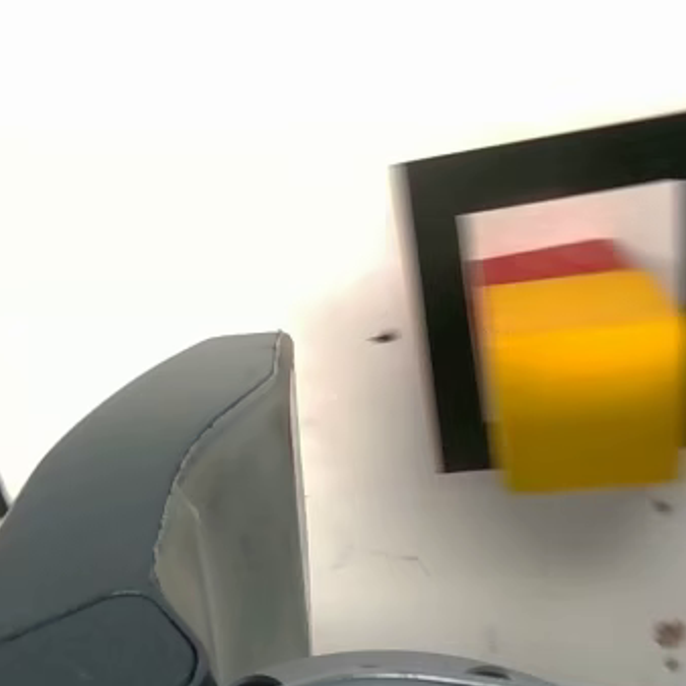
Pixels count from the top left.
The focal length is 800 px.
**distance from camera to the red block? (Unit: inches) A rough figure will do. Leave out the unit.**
9

